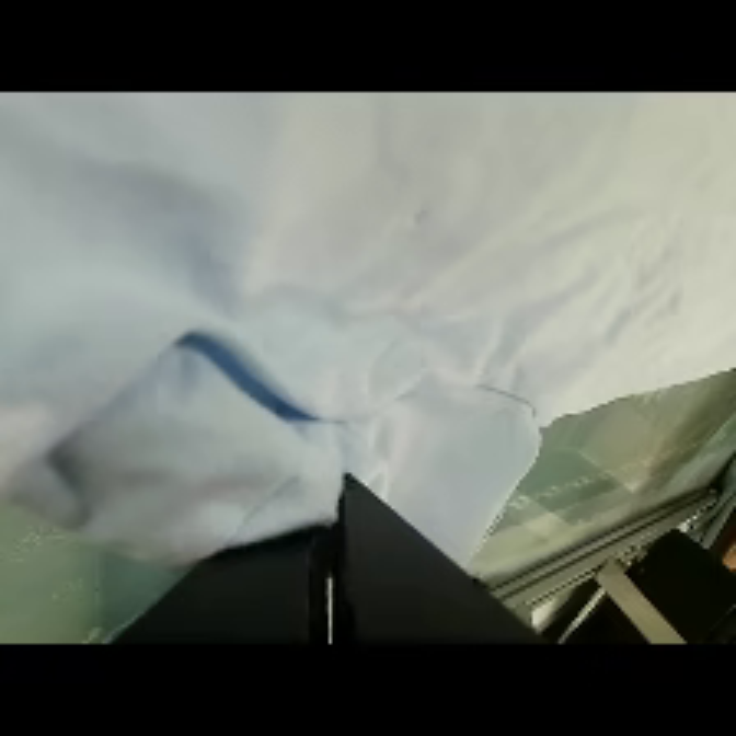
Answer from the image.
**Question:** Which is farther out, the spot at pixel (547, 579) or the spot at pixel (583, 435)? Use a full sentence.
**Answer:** Between the spot at pixel (547, 579) and the spot at pixel (583, 435), the object deeper in the scene is the spot at pixel (547, 579).

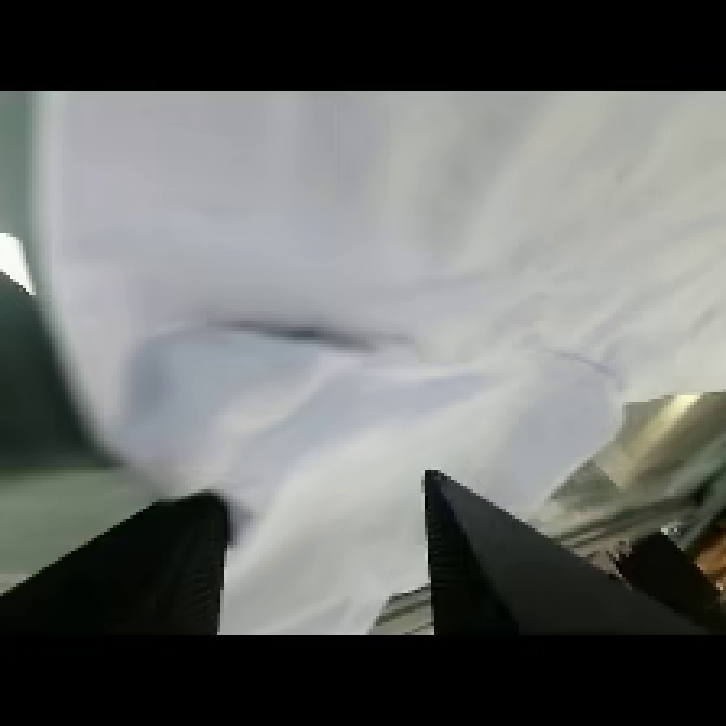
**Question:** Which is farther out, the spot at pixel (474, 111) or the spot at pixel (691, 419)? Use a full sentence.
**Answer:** Between the spot at pixel (474, 111) and the spot at pixel (691, 419), the object deeper in the scene is the spot at pixel (691, 419).

